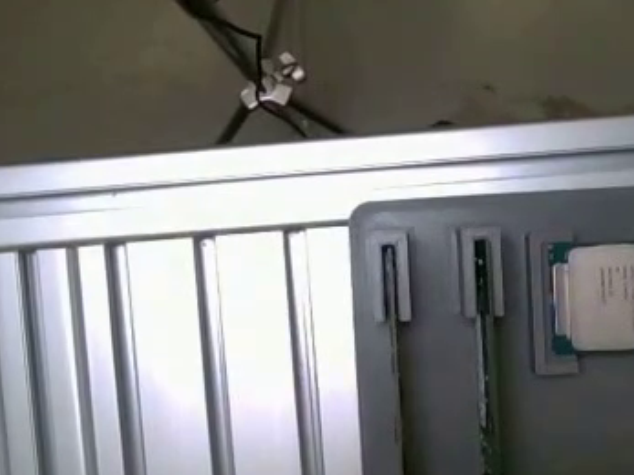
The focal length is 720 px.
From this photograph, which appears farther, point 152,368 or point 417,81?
point 417,81

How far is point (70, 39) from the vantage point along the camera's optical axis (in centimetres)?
127.3

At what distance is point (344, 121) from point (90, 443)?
3.102 feet

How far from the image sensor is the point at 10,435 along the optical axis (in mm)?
321

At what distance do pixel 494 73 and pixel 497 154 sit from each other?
3.091 ft

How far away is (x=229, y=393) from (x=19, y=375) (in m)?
0.094

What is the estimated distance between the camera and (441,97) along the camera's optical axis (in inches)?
47.07

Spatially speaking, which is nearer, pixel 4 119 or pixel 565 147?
pixel 565 147

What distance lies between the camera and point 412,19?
3.976 ft

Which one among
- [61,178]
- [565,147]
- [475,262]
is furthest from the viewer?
[61,178]

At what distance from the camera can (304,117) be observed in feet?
2.998

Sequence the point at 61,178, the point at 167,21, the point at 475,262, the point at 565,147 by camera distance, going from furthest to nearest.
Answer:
1. the point at 167,21
2. the point at 61,178
3. the point at 565,147
4. the point at 475,262

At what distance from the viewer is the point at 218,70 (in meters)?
1.239

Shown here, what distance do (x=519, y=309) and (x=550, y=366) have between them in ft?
0.085

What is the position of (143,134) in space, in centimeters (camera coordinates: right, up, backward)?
(-28.6, 16.9, -124.3)

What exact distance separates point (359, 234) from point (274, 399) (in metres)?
0.081

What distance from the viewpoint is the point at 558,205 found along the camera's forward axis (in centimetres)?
28.9

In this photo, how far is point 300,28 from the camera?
4.033ft

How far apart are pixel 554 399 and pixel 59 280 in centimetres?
21.8

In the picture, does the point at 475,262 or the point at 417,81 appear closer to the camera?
the point at 475,262

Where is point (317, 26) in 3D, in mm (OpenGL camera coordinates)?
(3, 346, -1227)

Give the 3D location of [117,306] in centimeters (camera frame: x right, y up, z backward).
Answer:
(-8.7, -3.0, -32.0)

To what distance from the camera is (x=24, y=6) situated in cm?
128.8
